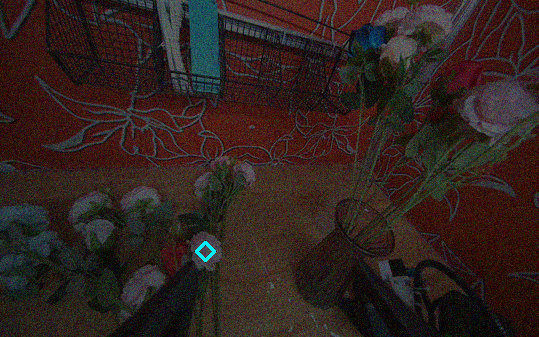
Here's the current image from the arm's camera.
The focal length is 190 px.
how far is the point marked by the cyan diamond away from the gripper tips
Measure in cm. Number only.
30.3
